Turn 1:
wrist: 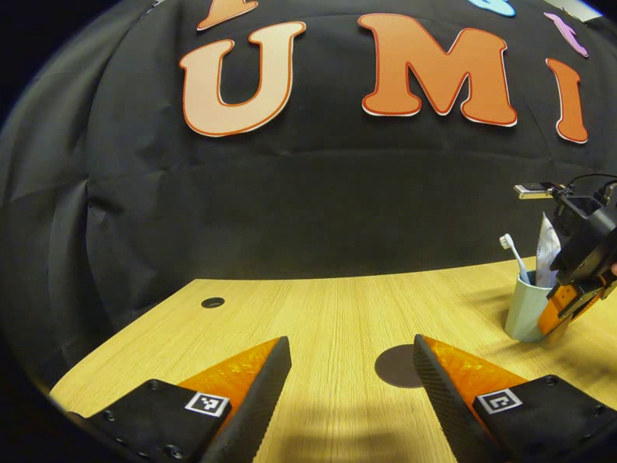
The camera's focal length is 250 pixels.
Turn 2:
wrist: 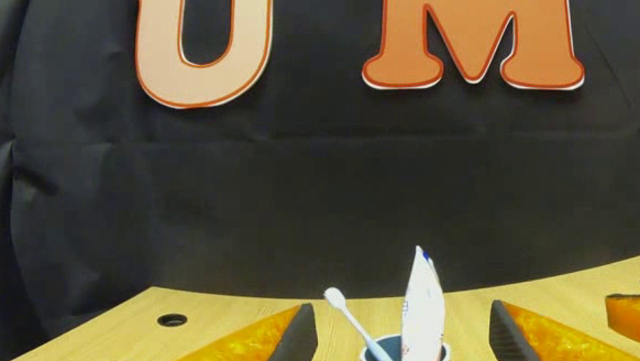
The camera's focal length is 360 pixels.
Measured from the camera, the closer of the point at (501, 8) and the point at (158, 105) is the point at (501, 8).
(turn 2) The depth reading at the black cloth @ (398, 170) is 55.1 cm.
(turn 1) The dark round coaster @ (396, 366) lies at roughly 28.5 cm from the camera.
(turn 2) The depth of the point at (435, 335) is 27.7 cm.
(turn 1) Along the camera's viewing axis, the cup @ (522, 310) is 24.4 cm out.
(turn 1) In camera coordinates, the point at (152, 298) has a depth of 64.0 cm.
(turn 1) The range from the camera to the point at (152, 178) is 55.7 cm.
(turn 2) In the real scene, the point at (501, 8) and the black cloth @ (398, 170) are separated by 35.6 cm, point to point.
